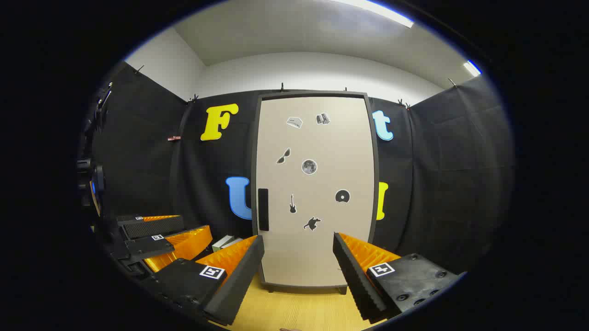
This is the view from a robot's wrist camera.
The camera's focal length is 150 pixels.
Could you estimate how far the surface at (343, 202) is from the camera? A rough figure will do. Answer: Approx. 36 cm.
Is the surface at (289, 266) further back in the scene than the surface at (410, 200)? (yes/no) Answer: No.
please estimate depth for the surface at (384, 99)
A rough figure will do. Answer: Approx. 81 cm.
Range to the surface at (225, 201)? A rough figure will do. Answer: Approx. 81 cm.
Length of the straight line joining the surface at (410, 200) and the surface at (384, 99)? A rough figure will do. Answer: Approx. 81 cm.
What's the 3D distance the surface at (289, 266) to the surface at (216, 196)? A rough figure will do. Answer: Approx. 66 cm.
